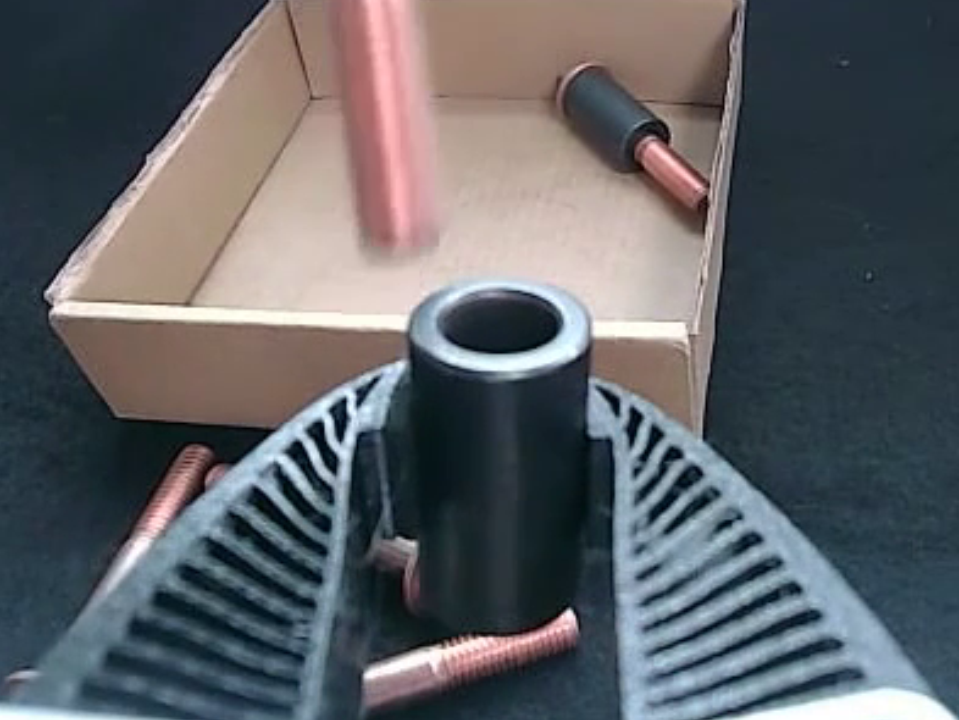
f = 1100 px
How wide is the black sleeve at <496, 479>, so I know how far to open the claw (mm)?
Approx. 19 mm.
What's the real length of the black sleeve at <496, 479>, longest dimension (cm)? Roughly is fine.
Approx. 4 cm.
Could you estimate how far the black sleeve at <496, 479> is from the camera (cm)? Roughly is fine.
Approx. 11 cm.
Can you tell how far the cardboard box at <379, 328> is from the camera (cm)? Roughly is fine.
Approx. 25 cm.
